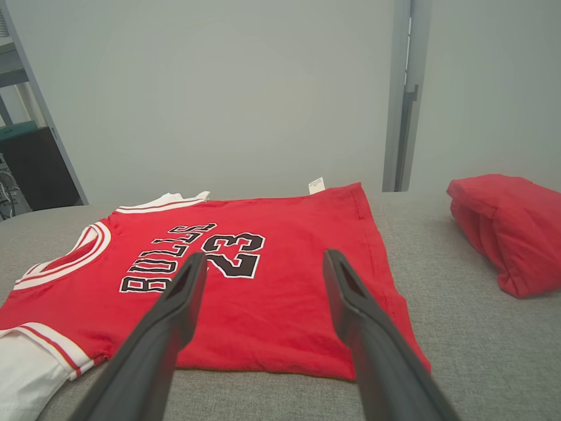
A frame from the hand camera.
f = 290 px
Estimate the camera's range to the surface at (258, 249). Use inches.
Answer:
approximately 13.5in
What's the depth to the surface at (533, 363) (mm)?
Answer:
approximately 200mm
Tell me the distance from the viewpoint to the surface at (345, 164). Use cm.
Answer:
approximately 78.8cm
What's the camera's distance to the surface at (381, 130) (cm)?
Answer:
approximately 74.0cm
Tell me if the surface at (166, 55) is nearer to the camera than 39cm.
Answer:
no
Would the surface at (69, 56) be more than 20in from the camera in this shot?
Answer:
yes
